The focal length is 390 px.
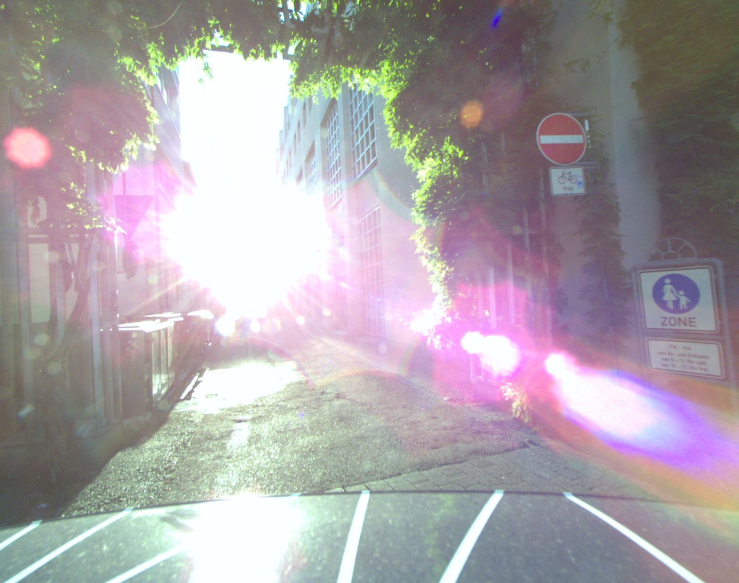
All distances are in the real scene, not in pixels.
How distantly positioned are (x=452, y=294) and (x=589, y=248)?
5.32 ft

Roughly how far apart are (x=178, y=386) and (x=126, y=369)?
3.19 meters

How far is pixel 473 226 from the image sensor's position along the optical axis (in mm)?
4745

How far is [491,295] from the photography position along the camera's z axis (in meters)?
4.92

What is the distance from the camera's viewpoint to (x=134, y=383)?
207 inches

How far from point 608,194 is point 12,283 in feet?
19.7

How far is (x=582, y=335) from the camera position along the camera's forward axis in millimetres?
4730

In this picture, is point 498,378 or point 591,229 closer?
point 591,229

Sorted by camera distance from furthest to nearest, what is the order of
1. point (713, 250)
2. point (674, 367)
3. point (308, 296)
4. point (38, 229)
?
1. point (308, 296)
2. point (713, 250)
3. point (38, 229)
4. point (674, 367)

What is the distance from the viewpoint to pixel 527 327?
16.3 ft

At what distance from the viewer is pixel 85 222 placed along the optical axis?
3.71m

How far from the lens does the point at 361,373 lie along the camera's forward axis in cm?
860

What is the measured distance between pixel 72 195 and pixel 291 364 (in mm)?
7702

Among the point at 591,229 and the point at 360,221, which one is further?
the point at 360,221

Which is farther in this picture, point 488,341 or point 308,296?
point 308,296

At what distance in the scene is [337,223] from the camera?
18289mm

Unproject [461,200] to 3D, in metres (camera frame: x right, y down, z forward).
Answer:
(1.20, -1.18, 5.10)

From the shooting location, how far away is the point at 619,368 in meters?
4.32

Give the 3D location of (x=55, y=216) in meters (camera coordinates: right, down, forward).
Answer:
(-2.86, -0.69, 3.58)

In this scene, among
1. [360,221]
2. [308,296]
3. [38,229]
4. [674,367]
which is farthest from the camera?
[308,296]

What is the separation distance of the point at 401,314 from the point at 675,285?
23.0 ft

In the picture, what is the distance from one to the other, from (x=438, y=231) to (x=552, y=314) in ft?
5.96

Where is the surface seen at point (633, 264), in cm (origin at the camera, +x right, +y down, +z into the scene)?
(284, -29, 426)
